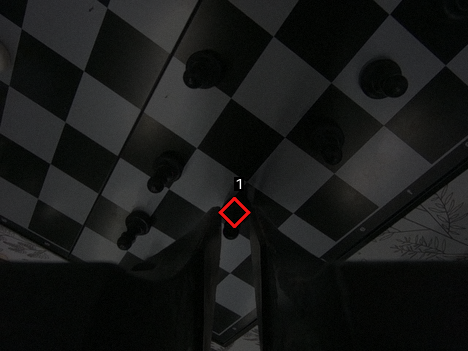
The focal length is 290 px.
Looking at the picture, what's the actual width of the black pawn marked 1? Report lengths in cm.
1.2 cm
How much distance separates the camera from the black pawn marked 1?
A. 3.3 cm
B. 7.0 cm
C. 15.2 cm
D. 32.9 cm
C.
